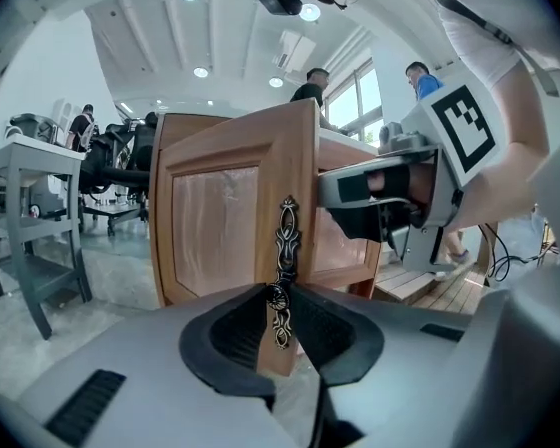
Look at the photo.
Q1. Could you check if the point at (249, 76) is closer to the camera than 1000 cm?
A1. Yes.

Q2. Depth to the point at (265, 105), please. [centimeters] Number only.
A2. 608.8

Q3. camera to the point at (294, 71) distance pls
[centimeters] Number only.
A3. 440.7

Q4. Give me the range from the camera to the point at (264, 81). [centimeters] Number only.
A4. 538.8

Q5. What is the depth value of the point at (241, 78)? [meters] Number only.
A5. 5.174

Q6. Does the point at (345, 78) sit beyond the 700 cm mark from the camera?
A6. No.

